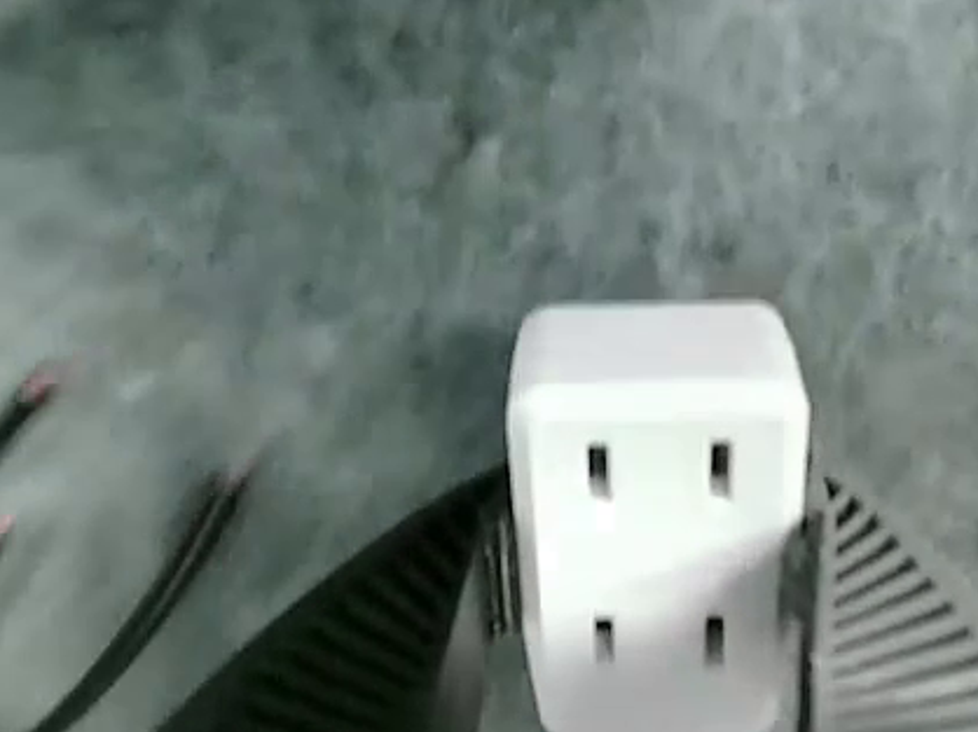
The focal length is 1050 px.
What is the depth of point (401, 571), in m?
0.104
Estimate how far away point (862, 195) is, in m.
0.122
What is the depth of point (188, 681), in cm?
15.6
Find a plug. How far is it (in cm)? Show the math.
Position in the image: (656, 415)
Edges: (515, 527), (796, 527)
Apparent span = 796 − 515 = 281 px
Real span ≈ 3.0 cm
Distance = focal length × real span / apparent span = 1050 × 3.0 / 281 = 11.2 cm
